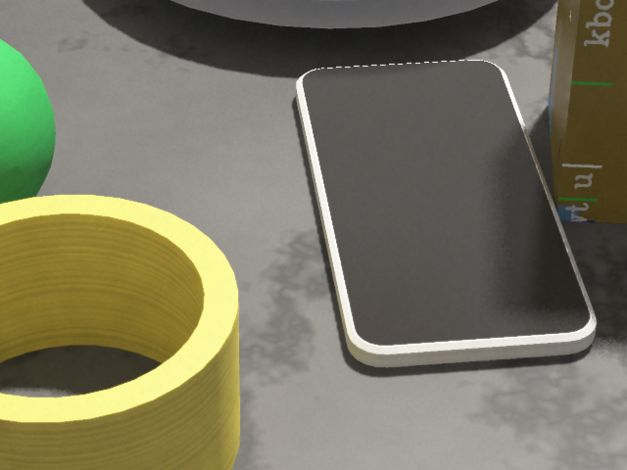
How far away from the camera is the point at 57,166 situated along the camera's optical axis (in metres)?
0.636

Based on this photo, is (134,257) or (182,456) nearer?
(182,456)

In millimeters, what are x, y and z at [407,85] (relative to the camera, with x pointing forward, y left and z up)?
(662, -32, 51)

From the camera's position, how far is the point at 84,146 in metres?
0.645

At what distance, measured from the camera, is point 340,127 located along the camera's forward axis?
0.641 meters

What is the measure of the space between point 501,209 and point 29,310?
15.3 centimetres

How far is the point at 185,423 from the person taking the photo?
0.489 m

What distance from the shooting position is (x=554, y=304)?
0.569m

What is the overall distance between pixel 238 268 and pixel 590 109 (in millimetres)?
118

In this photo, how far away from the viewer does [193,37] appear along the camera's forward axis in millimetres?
701

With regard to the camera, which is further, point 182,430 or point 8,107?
point 8,107

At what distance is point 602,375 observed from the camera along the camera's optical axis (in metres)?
0.557

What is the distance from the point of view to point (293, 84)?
677 millimetres

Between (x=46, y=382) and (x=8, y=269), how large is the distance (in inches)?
1.39

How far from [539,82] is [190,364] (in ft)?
0.785

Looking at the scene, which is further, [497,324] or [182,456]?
[497,324]

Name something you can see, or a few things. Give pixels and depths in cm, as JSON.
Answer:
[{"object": "phone", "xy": [438, 216], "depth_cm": 60.3}]

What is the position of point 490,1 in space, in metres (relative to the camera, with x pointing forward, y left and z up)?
(0.689, -0.063, 0.083)
